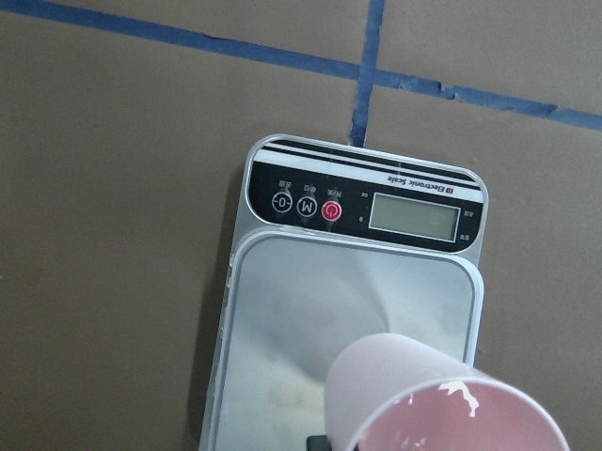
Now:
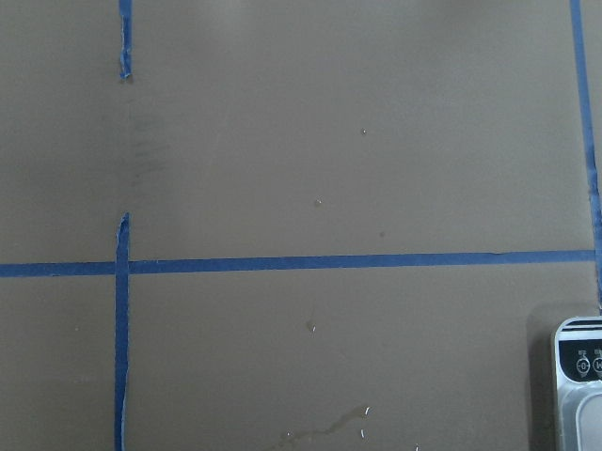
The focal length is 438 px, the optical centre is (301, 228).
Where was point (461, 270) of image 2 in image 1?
[152, 47]
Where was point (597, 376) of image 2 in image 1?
[300, 221]
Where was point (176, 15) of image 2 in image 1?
out of view
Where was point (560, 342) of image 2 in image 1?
[255, 163]
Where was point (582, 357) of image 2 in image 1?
[284, 190]
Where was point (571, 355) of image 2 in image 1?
[268, 185]
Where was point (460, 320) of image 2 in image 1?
[136, 115]
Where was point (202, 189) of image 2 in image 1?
out of view
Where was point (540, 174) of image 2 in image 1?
out of view
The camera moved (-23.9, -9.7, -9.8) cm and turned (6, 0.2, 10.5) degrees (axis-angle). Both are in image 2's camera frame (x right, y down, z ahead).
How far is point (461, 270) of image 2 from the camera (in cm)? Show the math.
In image 1: (152, 47)
Lens distortion: small
Corrected for the turn = (152, 47) rotated by (-6, -0.2, -10.5) degrees = (130, 127)
Parallax in x = 130 - 461 = -331 px
Pixels from centre = 130 - 301 = -171 px
Depth = (focal length * move right - pixels from centre * move ahead) / parallax = (438 * (-23.9) - (-171) * (-9.8)) / (-331) = (-10468.2 - 1675.8) / (-331) = -12144 / (-331) = 36.7 cm
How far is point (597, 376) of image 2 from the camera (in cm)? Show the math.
In image 1: (300, 221)
Lens distortion: small
Corrected for the turn = (300, 221) rotated by (-6, -0.2, -10.5) degrees = (301, 267)
Parallax in x = 301 - 597 = -296 px
Pixels from centre = 301 - 301 = 0 px
Depth = (focal length * move right - pixels from centre * move ahead) / parallax = (438 * (-23.9) - 0 * (-9.8)) / (-296) = (-10468.2 - 0) / (-296) = -10468.2 / (-296) = 35.4 cm
